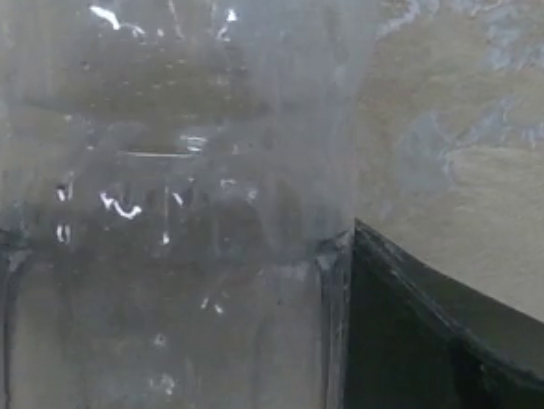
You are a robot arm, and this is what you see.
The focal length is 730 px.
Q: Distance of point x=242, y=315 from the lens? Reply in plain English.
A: The estimated depth of point x=242, y=315 from the camera is 5.8 inches.
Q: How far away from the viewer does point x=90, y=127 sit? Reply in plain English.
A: Measured from the camera, point x=90, y=127 is 5.4 inches away.
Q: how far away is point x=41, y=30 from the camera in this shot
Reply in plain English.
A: The scene depth at point x=41, y=30 is 5.2 inches.
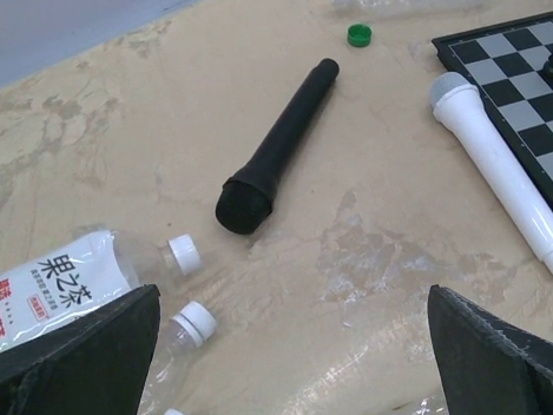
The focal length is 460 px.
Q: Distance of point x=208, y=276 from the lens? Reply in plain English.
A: The estimated depth of point x=208, y=276 from the camera is 16.0 inches.
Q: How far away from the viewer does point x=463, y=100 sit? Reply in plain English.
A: Measured from the camera, point x=463, y=100 is 17.5 inches away.
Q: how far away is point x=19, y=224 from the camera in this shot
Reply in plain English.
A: The scene depth at point x=19, y=224 is 17.8 inches.
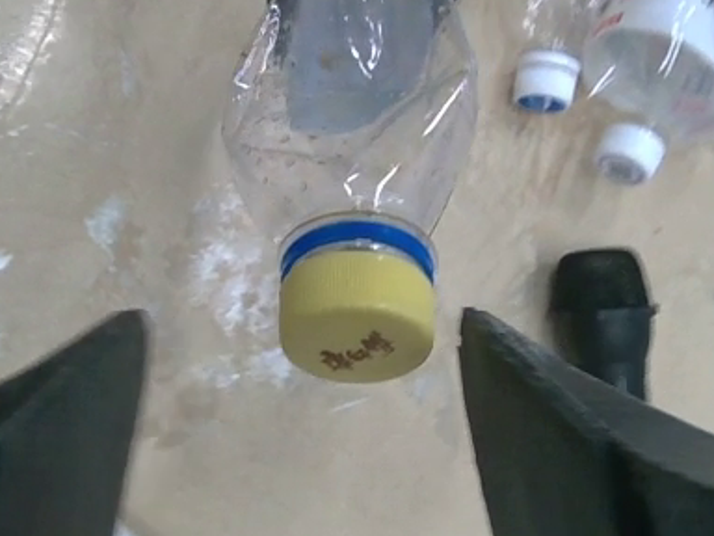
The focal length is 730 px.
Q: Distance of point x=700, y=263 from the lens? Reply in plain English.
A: The estimated depth of point x=700, y=263 from the camera is 17.1 inches.
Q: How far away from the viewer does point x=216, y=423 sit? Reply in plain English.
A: Measured from the camera, point x=216, y=423 is 12.8 inches away.
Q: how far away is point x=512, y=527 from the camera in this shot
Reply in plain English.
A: The scene depth at point x=512, y=527 is 4.6 inches.
